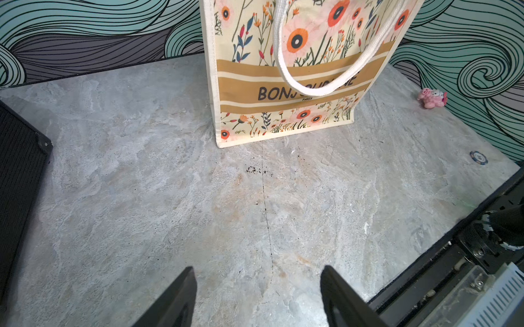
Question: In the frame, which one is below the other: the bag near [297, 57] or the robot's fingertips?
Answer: The robot's fingertips.

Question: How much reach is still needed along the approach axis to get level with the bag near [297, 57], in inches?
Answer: 9

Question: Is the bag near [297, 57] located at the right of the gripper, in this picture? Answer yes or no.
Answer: Yes.

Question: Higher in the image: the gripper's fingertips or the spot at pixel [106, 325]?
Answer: The gripper's fingertips.

